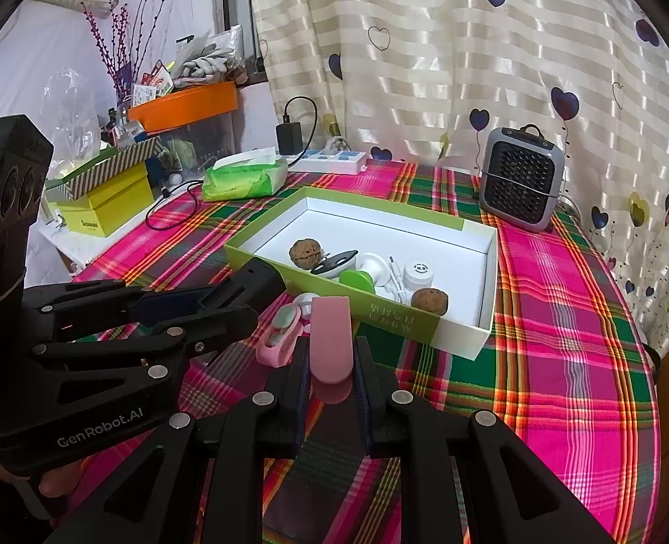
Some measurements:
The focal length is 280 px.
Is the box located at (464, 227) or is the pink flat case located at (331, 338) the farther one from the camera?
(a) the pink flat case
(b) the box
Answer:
(b)
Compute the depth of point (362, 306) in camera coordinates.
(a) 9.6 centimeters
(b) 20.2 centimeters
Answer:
(b)
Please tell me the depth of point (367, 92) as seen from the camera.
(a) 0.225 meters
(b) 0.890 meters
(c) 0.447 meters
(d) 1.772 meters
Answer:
(c)
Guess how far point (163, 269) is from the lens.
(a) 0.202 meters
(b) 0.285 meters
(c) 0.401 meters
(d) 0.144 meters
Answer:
(b)
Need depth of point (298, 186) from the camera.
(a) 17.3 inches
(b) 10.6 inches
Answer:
(a)
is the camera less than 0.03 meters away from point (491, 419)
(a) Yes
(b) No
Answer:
(b)
